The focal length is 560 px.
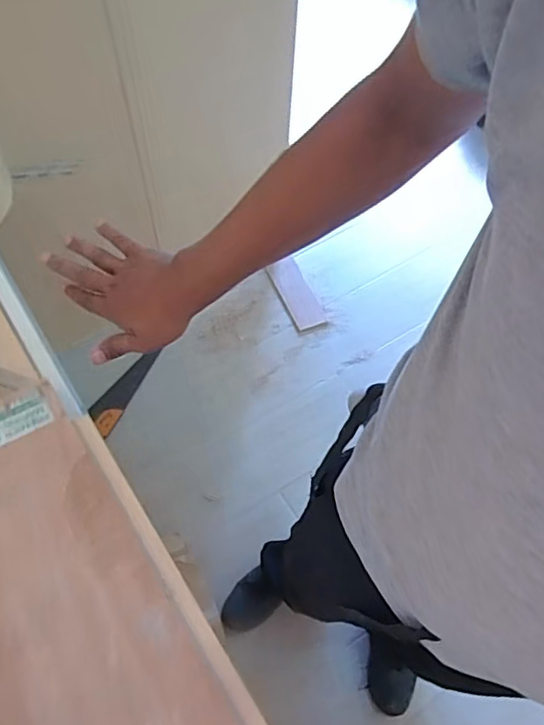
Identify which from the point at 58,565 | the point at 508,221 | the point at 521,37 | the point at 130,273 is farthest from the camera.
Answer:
the point at 130,273

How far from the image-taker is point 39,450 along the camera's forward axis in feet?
1.820

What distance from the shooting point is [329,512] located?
1.777ft

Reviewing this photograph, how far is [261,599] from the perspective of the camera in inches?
46.41

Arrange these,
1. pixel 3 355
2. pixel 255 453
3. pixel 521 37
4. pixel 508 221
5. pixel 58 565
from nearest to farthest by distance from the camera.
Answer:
pixel 521 37 < pixel 508 221 < pixel 58 565 < pixel 3 355 < pixel 255 453

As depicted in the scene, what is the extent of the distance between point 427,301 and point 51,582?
1.386 meters

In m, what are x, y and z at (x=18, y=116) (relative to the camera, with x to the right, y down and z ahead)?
(-0.489, -0.456, 1.159)

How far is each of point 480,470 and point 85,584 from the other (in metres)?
0.385

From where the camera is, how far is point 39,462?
550 millimetres

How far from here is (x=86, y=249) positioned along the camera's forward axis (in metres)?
0.616

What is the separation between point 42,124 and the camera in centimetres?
118.7

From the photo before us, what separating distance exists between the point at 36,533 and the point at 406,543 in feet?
1.156

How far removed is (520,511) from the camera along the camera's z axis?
0.823 feet

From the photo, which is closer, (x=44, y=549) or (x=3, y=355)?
(x=44, y=549)

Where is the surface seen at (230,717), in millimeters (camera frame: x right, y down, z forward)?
(-36, 308, 438)

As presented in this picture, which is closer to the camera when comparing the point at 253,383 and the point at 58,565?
the point at 58,565

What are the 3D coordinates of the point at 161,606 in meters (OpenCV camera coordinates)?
(-0.102, 0.230, 0.486)

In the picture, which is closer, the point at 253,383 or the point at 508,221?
the point at 508,221

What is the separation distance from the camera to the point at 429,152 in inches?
17.48

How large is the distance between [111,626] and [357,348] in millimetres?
1210

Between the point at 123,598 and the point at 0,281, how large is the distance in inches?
17.79

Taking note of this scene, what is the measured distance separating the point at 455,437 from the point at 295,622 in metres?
1.079

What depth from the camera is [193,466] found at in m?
1.408
